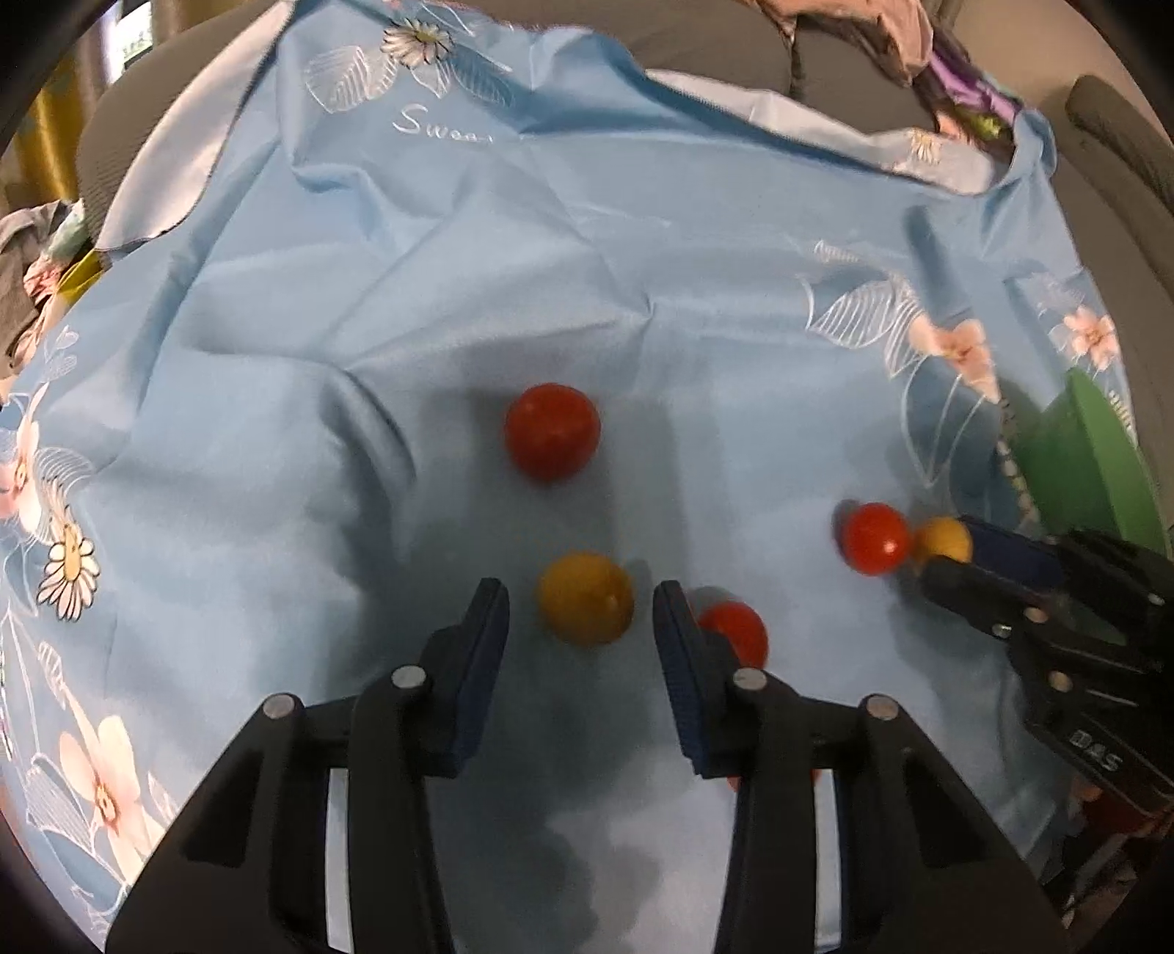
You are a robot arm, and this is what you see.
| the red tomato at (552,425) width estimate (inches) | 1.2 |
| the red tomato at (552,425) → the blue flowered cloth at (258,478) length (inches) | 3.6 |
